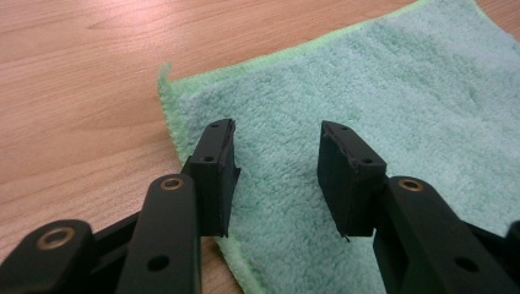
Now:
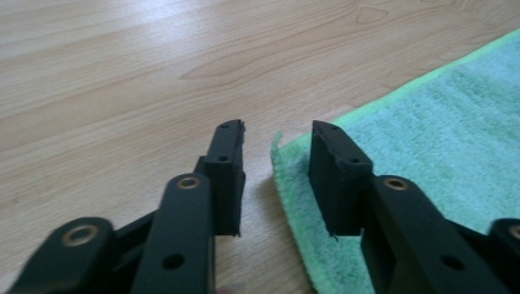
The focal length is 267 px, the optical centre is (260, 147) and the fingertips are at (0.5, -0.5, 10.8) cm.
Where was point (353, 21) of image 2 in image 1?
out of view
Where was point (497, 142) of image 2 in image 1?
[409, 88]
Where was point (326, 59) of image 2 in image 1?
[249, 13]
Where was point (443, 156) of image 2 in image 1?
[353, 98]
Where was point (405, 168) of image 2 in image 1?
[314, 110]
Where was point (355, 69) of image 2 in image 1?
[277, 23]
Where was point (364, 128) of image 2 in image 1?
[276, 71]
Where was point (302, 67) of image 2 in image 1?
[222, 20]
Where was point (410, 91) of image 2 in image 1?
[329, 40]
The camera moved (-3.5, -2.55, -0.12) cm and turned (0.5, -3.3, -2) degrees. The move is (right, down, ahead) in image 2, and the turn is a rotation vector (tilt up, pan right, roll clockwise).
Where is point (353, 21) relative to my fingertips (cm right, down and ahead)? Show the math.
Match in image 1: out of view, so can't triangulate
Depth ≈ 18.2 cm
Right of the camera = (x - centre x) · depth / focal length = (353 - 260) · 18.2 / 267 = 6.3 cm
Down from the camera = (y - centre y) · depth / focal length = (21 - 147) · 18.2 / 267 = -8.6 cm
Offset = (right, down, depth) - fingertips = (6.3, -8.6, 18.2) - (0.5, -0.5, 10.8) = (5.8, -8.1, 7.4) cm
Between the fingers? no
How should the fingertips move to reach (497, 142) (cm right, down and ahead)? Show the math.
Match in image 1: (409, 88)
Lens distortion: small
Without the rotation = (409, 88) rotated by (-0.5, 3.3, 2) degrees = (432, 94)
Shift in x = 432 - 497 = -65 px
Pixels from centre = 432 - 260 = 172 px
Depth = (focal length · move right - pixels from centre · move ahead) / shift = (267 · (-3.5) - 172 · (-0.12)) / (-65) = (-934.5 - (-20.64)) / (-65) = -913.86 / (-65) = 14.1 cm
Right of the camera ≈ 12.7 cm
Down from the camera ≈ -0.2 cm
Offset = (right, down, depth) - fingertips = (12.7, -0.2, 14.1) - (0.5, -0.5, 10.8) = (12.2, 0.3, 3.3) cm
Between the fingers? no
